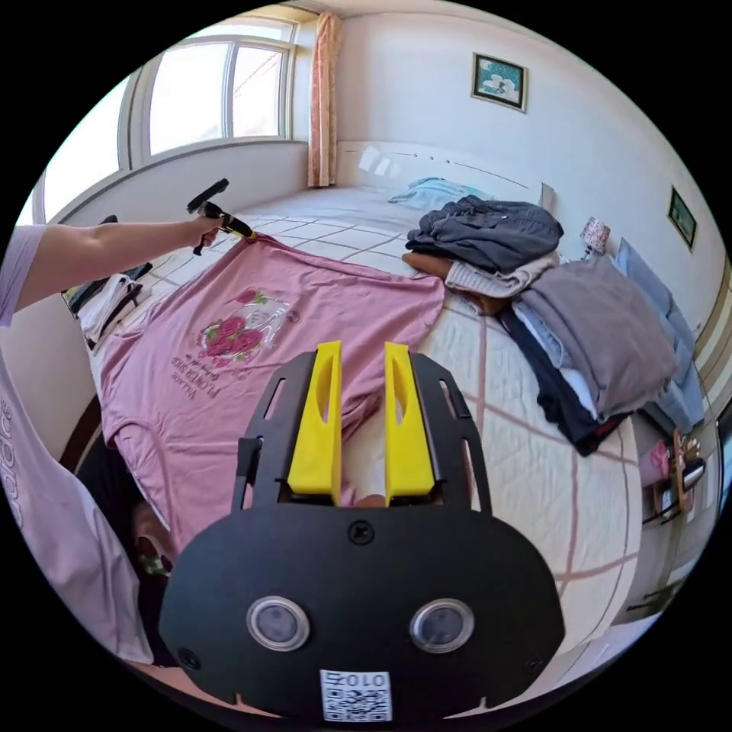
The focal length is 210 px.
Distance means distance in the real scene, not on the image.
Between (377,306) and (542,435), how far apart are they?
1.186ft

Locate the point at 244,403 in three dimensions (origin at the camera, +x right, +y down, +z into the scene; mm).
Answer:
(-157, 38, 248)

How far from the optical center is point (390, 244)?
64.1 centimetres

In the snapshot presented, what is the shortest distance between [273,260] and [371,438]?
0.531m

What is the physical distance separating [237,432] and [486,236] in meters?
0.528

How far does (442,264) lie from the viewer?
44.5 cm

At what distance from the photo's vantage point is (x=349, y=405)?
0.225 meters

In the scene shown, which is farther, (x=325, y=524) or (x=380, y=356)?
(x=380, y=356)

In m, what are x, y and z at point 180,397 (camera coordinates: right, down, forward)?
(-0.271, 0.034, 0.241)

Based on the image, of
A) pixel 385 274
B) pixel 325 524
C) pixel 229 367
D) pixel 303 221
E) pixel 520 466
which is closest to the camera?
pixel 325 524

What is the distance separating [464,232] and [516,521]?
19.61 inches

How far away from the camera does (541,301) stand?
0.273 meters

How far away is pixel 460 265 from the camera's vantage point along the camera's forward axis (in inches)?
16.26

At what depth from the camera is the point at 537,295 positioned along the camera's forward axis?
11.13 inches

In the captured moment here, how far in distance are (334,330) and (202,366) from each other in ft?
0.726

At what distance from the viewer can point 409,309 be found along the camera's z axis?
1.266 feet

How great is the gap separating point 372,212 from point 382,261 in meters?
0.689

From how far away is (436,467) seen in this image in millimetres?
64

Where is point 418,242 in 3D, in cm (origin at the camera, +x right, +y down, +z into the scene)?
(13.3, -33.9, 48.6)

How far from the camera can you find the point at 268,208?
1021 mm

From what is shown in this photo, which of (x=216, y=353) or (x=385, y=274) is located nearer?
(x=216, y=353)

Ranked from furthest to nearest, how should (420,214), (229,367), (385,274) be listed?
1. (420,214)
2. (385,274)
3. (229,367)

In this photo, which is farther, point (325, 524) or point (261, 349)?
point (261, 349)
